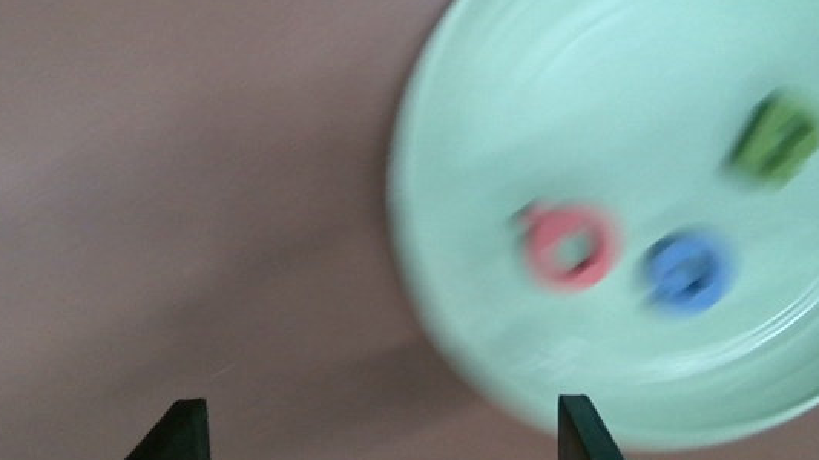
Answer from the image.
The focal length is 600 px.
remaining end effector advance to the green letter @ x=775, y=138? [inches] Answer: 2.2 inches
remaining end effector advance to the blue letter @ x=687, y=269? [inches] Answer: 2.4 inches
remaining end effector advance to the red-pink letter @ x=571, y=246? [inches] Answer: 2.3 inches
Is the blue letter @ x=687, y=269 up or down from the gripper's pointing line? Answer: up
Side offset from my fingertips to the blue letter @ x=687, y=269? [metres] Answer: right: 0.111 metres
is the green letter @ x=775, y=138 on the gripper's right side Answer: yes
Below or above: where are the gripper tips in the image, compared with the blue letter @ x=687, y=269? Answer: below
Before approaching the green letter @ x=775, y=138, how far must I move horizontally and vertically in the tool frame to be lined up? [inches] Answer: right: 5.5 inches, then up: 2.9 inches
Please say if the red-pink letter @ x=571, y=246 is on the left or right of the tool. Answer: right
